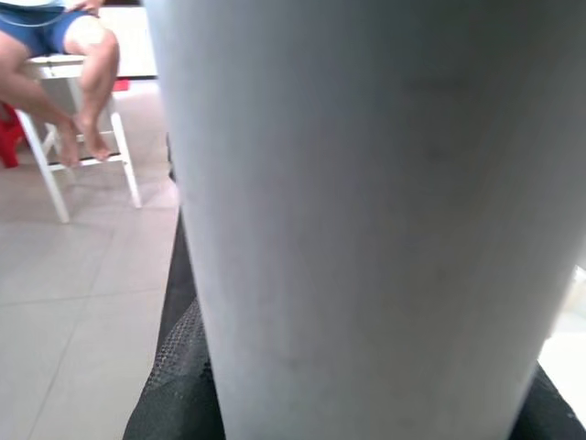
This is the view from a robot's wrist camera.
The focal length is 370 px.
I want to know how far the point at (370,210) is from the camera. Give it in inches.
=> around 1.8 inches
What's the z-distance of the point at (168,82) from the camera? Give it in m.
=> around 0.050 metres
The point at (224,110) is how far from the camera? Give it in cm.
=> around 4.5 centimetres
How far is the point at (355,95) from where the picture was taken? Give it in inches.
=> around 1.6 inches
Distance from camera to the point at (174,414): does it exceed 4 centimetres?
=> yes
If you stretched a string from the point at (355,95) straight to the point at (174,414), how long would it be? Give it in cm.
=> around 5.6 centimetres
